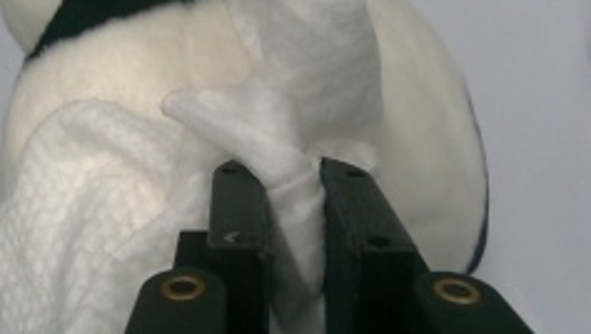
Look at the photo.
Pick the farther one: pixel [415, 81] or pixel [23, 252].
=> That's pixel [415, 81].
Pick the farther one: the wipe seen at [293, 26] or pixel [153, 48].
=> That's pixel [153, 48].
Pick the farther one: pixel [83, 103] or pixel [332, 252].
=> That's pixel [83, 103].
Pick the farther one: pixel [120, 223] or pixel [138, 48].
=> That's pixel [138, 48].
